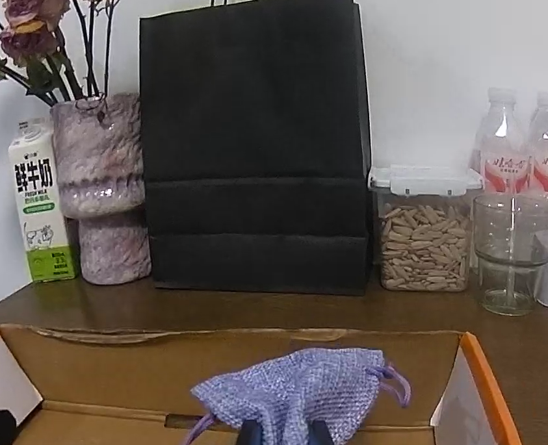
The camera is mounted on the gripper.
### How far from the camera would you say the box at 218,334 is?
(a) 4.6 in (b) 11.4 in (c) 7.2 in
(b)

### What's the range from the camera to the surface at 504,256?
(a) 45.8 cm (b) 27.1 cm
(a)

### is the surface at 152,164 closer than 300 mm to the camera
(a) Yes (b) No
(b)

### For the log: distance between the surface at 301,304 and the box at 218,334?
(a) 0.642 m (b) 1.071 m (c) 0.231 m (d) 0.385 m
(c)

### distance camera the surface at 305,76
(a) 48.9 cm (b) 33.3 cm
(a)

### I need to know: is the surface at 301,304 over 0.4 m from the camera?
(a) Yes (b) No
(a)

